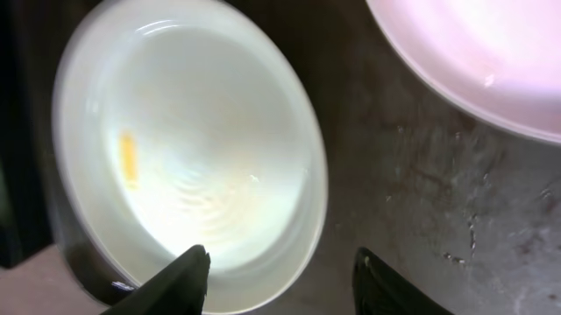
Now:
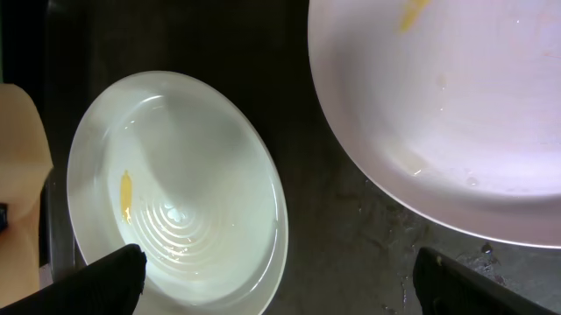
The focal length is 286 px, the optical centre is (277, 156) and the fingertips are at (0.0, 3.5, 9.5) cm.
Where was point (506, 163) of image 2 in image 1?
out of view
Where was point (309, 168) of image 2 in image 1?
[346, 93]
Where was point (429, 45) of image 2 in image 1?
out of view
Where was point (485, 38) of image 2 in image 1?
out of view
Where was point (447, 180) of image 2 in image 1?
[532, 82]
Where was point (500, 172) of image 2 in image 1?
out of view
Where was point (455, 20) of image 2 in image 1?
out of view
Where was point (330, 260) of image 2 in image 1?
[376, 206]
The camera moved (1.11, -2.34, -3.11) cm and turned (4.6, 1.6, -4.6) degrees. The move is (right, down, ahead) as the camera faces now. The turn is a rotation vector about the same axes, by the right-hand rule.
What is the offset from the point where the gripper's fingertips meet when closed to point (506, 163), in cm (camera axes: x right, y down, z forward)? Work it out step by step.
Match in image 1: out of view, so can't triangulate
Depth by eye: about 13.3 cm
Right of the camera: about 10.8 cm
Down from the camera: about 0.3 cm
From the fingertips = (right, down, depth) - fingertips = (10.8, 0.3, 13.3) - (0.0, 3.5, 9.5) = (10.8, -3.2, 3.8) cm
Would the fingertips close on that exact spot? no
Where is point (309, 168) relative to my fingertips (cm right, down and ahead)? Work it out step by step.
Match in image 1: (346, 93)
Lens distortion: small
Corrected for the turn = (346, 93) rotated by (-4.6, -1.6, 4.6) degrees = (341, 122)
Shift in y = 122 - 168 = -46 px
Pixels from centre = 122 - 156 = -34 px
Depth = (focal length * move down - pixels from centre * move ahead) / shift = (286 * (-2.34) - (-34) * (-3.11)) / (-46) = (-669.24 - 105.74) / (-46) = -774.98 / (-46) = 16.8 cm
Right of the camera = (x - centre x) * depth / focal length = (309 - 277) * 16.8 / 286 = 1.9 cm
Down from the camera = (y - centre y) * depth / focal length = (168 - 156) * 16.8 / 286 = 0.7 cm
From the fingertips = (right, down, depth) - fingertips = (1.9, 0.7, 16.8) - (0.0, 3.5, 9.5) = (1.9, -2.8, 7.3) cm
Would the fingertips close on that exact spot? no
